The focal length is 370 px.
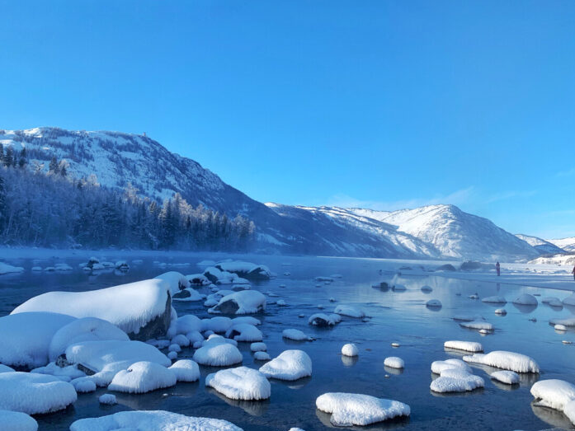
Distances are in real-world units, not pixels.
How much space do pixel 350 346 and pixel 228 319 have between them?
6.89 meters

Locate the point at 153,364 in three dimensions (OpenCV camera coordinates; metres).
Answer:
(-3.86, 4.32, 10.90)

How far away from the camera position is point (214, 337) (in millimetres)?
15682

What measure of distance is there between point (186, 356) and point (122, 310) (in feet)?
12.4

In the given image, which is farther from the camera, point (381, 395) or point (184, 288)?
point (184, 288)

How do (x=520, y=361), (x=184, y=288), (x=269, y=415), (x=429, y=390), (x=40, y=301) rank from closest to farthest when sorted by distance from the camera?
(x=269, y=415) → (x=429, y=390) → (x=520, y=361) → (x=40, y=301) → (x=184, y=288)

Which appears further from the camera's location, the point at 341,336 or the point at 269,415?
the point at 341,336

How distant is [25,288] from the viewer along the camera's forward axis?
30912mm

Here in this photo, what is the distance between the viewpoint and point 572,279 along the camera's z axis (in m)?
55.7

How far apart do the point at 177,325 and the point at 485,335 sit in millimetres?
15184

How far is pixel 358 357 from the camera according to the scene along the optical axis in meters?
14.4

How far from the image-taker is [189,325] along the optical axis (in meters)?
18.0

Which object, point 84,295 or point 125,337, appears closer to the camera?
point 125,337

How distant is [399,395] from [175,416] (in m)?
6.03

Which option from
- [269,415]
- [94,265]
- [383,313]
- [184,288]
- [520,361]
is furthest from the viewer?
[94,265]

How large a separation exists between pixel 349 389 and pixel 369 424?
2.31 m

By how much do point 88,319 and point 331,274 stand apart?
5487 cm

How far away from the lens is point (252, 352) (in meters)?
15.0

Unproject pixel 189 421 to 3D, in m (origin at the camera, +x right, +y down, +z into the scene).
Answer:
(-2.08, 4.37, 8.00)

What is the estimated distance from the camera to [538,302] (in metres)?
32.9

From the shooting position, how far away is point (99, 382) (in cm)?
1055

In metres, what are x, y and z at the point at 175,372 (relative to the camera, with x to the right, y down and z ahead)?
(-3.37, 4.72, 11.34)

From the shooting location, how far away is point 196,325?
1831cm
